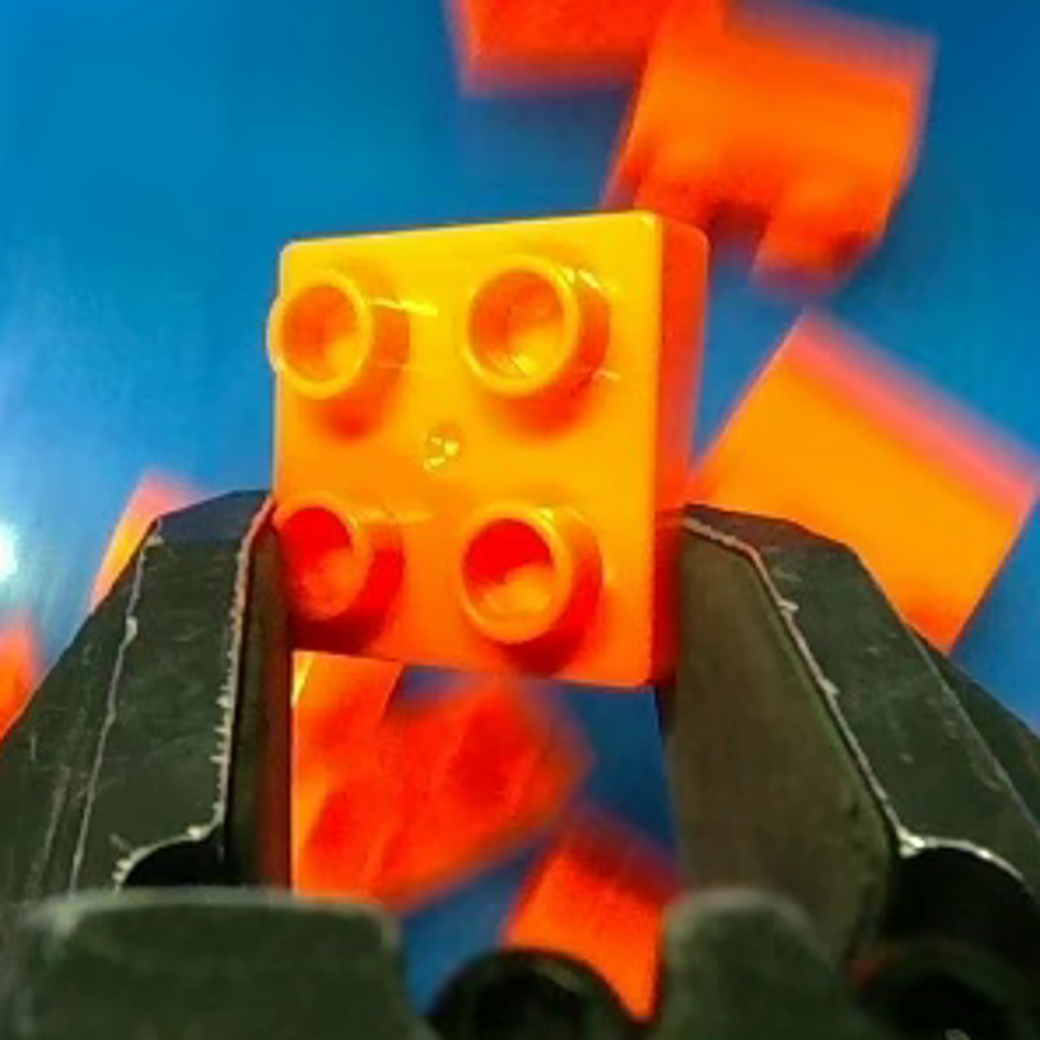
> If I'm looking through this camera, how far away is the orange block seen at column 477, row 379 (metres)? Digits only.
0.099
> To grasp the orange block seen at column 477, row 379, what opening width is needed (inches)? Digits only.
1.3
